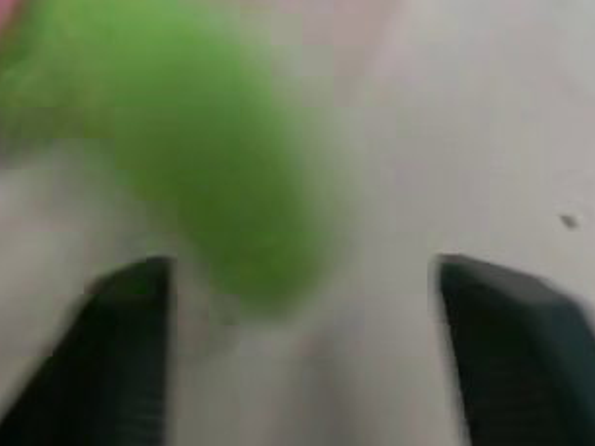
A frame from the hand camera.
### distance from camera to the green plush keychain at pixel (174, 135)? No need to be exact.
around 9 cm

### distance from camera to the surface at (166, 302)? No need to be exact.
around 9 cm

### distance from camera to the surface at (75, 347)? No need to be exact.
around 7 cm

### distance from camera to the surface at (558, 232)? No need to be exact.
around 20 cm

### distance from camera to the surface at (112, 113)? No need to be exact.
around 9 cm

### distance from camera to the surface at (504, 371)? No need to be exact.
around 8 cm

